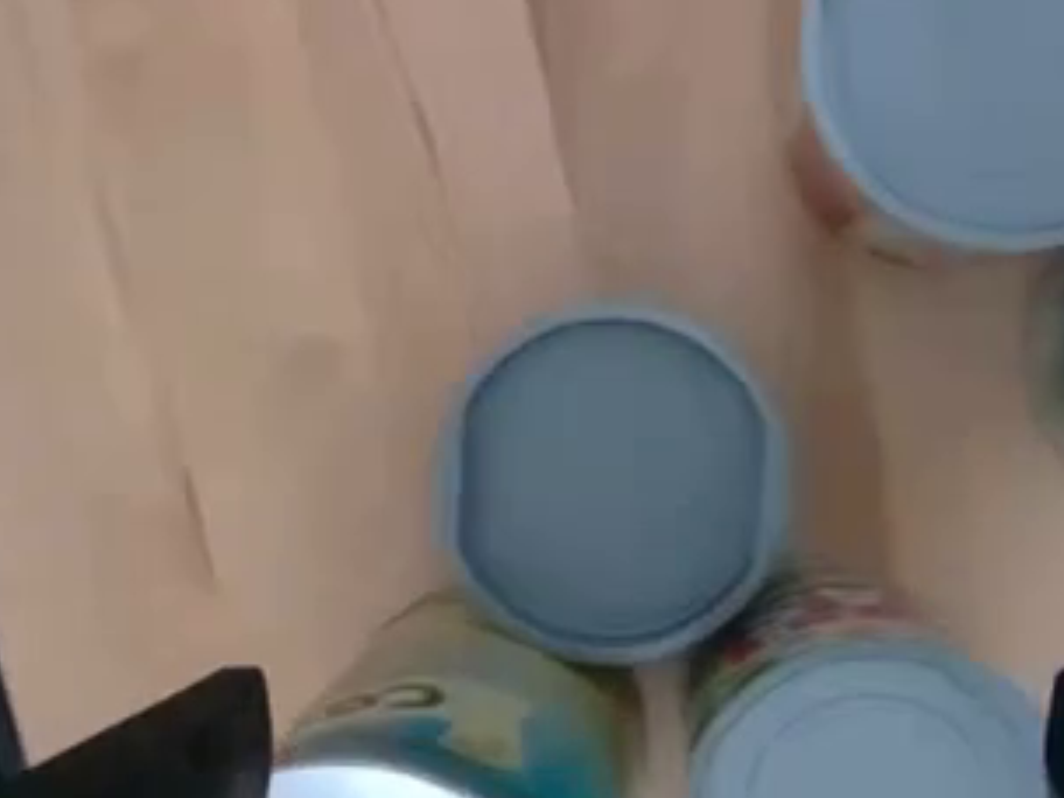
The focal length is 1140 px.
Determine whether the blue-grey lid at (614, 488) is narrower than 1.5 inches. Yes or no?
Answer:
no
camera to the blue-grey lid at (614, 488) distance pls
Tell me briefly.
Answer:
In camera coordinates, the blue-grey lid at (614, 488) has a depth of 0.21 meters.
